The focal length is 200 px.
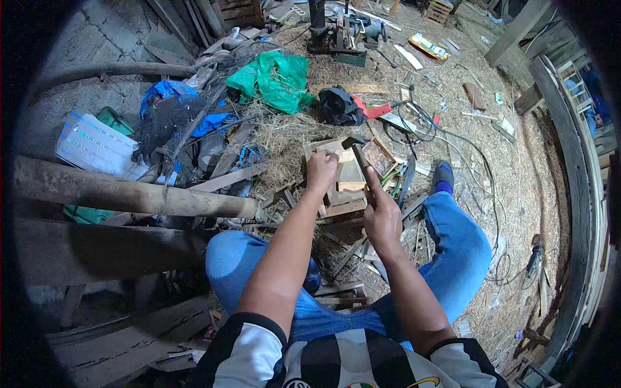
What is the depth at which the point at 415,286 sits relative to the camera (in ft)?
1.054

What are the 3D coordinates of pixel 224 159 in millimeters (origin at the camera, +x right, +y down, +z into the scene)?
(-382, -162, 737)

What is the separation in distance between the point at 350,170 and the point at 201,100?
25.24 inches

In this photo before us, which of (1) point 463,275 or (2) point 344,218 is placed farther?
(2) point 344,218

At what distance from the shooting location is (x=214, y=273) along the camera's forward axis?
1.069 feet

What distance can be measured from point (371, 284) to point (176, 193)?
2.686 feet

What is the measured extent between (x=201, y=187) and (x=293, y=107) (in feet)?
1.586

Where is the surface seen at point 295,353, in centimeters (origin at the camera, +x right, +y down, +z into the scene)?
(-4.0, 27.0, 27.1)

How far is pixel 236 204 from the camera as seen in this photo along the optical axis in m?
0.684

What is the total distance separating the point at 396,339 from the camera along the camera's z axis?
344mm

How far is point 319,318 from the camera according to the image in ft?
1.325

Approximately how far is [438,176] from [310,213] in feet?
2.367

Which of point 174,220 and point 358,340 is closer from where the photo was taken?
point 358,340

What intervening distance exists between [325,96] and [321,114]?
0.317 feet

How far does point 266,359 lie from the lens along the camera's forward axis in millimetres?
181

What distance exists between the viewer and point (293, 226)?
356 mm

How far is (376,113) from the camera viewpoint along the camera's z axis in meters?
0.784

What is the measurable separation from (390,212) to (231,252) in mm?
317

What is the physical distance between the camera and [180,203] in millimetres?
463

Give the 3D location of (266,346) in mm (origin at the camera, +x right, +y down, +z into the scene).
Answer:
(-64, 183, 194)
